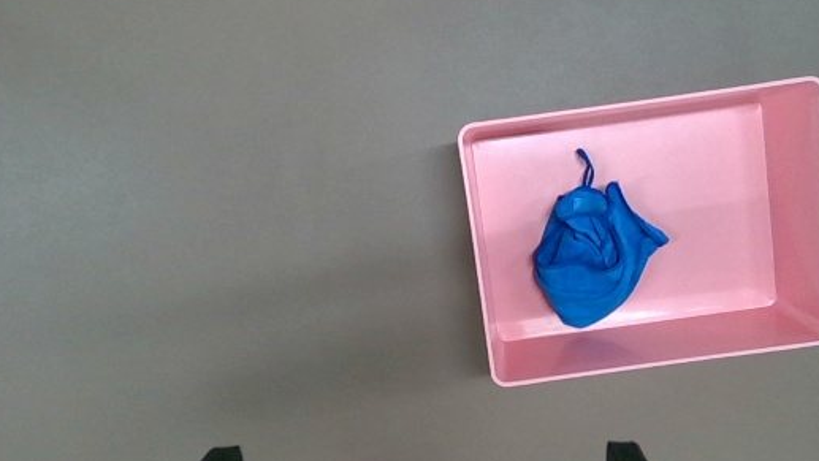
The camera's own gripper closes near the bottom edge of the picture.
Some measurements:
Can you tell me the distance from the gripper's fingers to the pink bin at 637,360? Around 446 mm, I'd say.
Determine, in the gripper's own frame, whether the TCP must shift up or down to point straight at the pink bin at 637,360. Move down.
